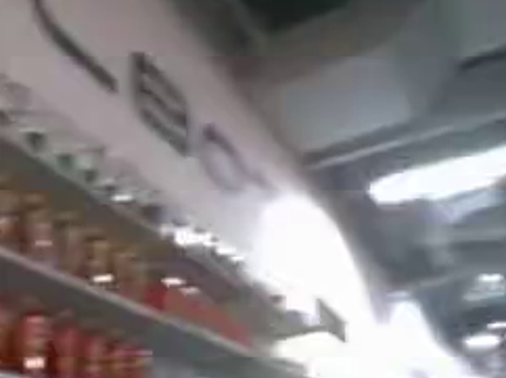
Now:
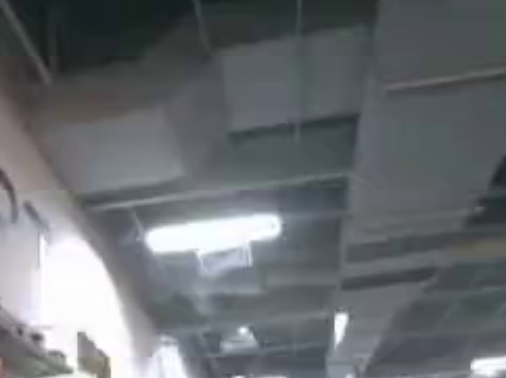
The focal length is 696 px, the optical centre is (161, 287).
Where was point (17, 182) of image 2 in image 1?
[240, 148]
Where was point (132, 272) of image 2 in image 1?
[361, 226]
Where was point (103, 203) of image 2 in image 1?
[326, 158]
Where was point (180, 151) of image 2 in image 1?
[407, 90]
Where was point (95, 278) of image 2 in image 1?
[325, 236]
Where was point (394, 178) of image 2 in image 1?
out of view
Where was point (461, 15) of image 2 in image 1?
out of view
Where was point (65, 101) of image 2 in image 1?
[280, 59]
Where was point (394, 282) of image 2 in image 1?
out of view
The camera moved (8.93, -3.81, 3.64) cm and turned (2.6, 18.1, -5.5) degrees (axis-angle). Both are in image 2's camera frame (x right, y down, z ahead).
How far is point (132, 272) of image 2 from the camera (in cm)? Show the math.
In image 1: (361, 226)
Lens distortion: small
Without the rotation = (361, 226) rotated by (-2.6, -18.1, 5.5) degrees = (139, 268)
Disparity in x = 139 − 132 = 7 px, too small to triangulate
Depth ≈ 704.4 cm
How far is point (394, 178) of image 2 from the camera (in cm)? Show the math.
In image 1: out of view, so can't triangulate
Depth ≈ 525.2 cm
